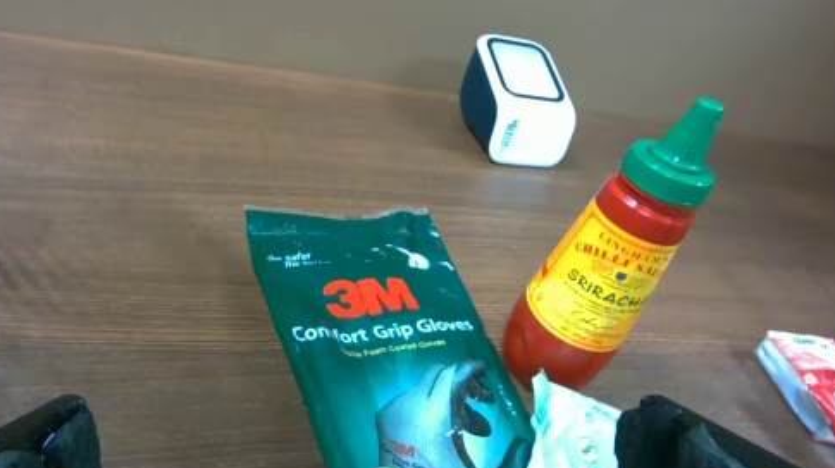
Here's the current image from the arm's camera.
Prompt: Is the red tube @ (834,393) still farther away than 0.085 m along the line the tool tip is pointing?
A) No B) Yes
Response: B) Yes

Prompt: How far should the end effector advance along its axis to be level with the bottle @ (610,274)?
A) 0.173 m B) 0.072 m C) 0.046 m D) 0.111 m
Response: A) 0.173 m

Prompt: If the gripper were to line up with the red tube @ (834,393), would it shift left or right?
A) right B) left
Response: A) right

Prompt: What's the horizontal offset of the bottle @ (610,274) from the tool tip in this view?
A) right: 0.124 m B) left: 0.124 m
Response: A) right: 0.124 m

